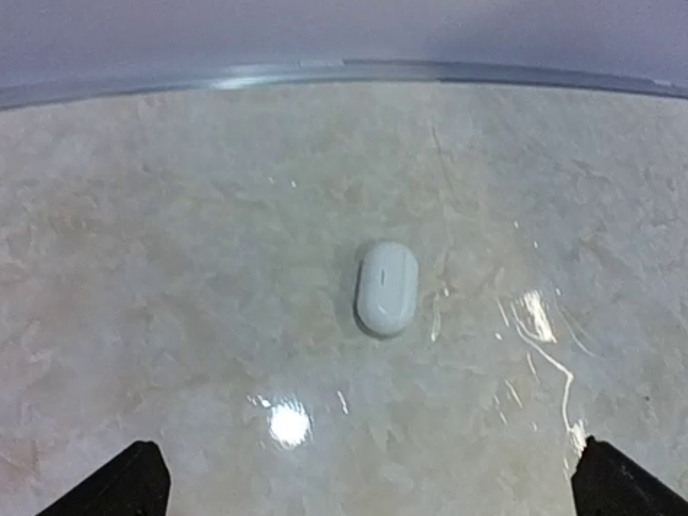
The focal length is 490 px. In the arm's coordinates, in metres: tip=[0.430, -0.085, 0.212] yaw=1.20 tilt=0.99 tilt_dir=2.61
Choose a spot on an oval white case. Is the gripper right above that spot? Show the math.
Oval white case: pixel (387, 289)
Spot straight below the gripper: (283, 483)
Error right in the picture ≈ 0.060 m
Error up in the picture ≈ 0.128 m
Picture right, in the arm's axes = (cos(yaw), sin(yaw)) = (cos(1.20), sin(1.20)) = (0.362, 0.932)
Picture up, in the arm's axes = (-sin(yaw), cos(yaw)) = (-0.932, 0.362)
Move = error right × picture right + error up × picture up = 0.060 × (0.362, 0.932) + 0.128 × (-0.932, 0.362) = (-0.098, 0.102) m
Target = tip + move = (0.430, -0.085) + (-0.098, 0.102) = (0.332, 0.017) m
Distance to move = √((-0.098)² + 0.102²) = 0.141 m
Lined up (within 0.02 m)? 0.141 ≥ 0.02, so no
